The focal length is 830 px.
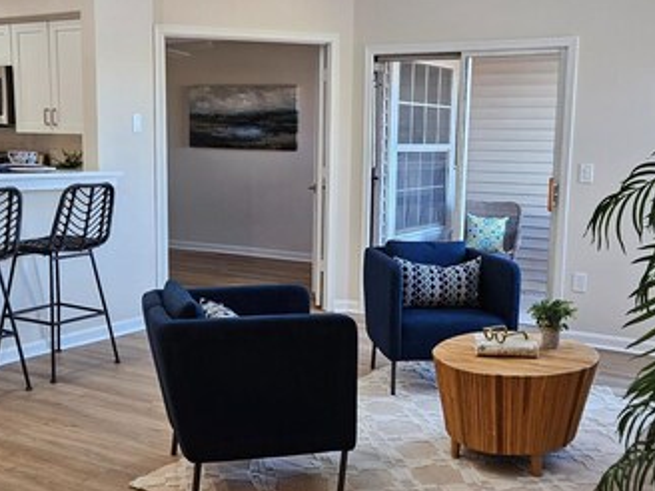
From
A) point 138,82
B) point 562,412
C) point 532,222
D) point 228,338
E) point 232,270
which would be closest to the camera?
point 228,338

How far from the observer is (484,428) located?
328 cm

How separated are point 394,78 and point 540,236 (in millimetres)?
1988

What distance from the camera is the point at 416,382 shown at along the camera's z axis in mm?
4544

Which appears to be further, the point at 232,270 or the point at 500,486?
the point at 232,270

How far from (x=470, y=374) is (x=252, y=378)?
0.92 meters

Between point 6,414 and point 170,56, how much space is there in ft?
18.7

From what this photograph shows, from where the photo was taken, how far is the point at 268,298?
3.59m

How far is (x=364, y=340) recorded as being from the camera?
5.44 meters

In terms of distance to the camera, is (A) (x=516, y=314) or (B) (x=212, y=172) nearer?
(A) (x=516, y=314)

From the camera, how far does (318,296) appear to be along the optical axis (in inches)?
252

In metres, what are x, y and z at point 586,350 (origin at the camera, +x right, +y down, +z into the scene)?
(1.13, 0.46, 3.62)

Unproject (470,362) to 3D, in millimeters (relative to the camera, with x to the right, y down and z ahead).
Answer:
(583, 477, 3386)

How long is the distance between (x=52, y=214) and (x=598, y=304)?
11.3ft

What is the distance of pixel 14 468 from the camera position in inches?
132

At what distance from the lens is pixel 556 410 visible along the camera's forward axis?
3269 millimetres

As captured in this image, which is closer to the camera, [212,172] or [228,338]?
[228,338]

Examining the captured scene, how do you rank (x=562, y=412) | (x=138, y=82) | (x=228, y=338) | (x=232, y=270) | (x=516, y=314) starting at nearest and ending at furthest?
(x=228, y=338) < (x=562, y=412) < (x=516, y=314) < (x=138, y=82) < (x=232, y=270)

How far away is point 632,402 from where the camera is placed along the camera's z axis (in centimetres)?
186

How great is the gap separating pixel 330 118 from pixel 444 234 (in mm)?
1201

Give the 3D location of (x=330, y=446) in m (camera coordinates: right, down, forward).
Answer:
(0.01, 0.73, 3.00)

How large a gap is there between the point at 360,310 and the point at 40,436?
299 cm

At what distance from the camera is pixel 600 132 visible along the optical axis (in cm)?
519
